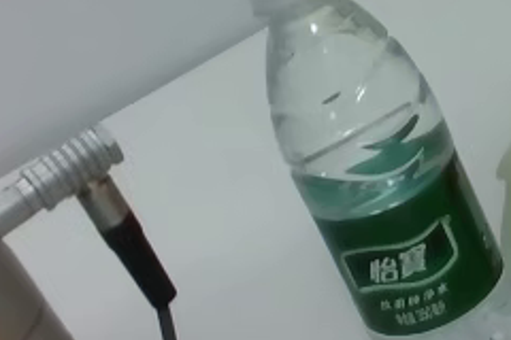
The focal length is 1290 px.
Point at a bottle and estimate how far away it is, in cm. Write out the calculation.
Position in the image: (360, 132)
Edge pixels: (298, 187), (445, 124)
Size in pixels = √((445 − 298)² + (187 − 124)²) = 160 px
Actual size ≈ 5.8 cm
Depth = focal length × actual size / size in pixels = 1290 × 5.8 / 160 = 46.8 cm
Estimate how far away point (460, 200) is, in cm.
47.2
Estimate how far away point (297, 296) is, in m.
0.593
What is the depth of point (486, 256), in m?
0.482
